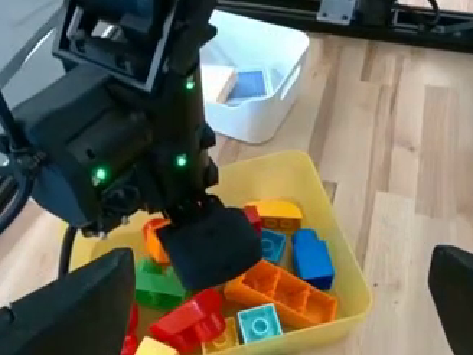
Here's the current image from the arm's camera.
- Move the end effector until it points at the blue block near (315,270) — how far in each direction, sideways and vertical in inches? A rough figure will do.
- right by 2 in, down by 7 in
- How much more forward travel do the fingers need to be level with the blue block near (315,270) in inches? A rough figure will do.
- ~11 in
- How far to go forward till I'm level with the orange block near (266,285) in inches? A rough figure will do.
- ~10 in
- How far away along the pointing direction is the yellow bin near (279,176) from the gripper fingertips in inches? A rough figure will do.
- ~15 in
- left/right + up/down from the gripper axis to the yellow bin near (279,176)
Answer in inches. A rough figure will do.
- right by 1 in, down by 4 in
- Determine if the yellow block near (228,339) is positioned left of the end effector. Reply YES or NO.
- YES
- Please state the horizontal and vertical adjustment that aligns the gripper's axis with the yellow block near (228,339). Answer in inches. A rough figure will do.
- left by 1 in, down by 8 in
